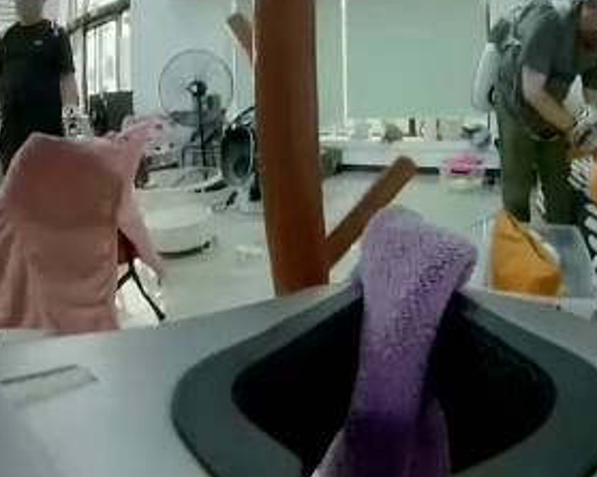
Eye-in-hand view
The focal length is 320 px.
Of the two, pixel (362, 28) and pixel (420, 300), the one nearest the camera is pixel (420, 300).
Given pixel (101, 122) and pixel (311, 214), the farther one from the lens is pixel (101, 122).
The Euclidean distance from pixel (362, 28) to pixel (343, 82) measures 0.67 m.
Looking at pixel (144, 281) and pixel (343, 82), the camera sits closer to pixel (144, 281).
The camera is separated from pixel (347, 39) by 3.23 m.
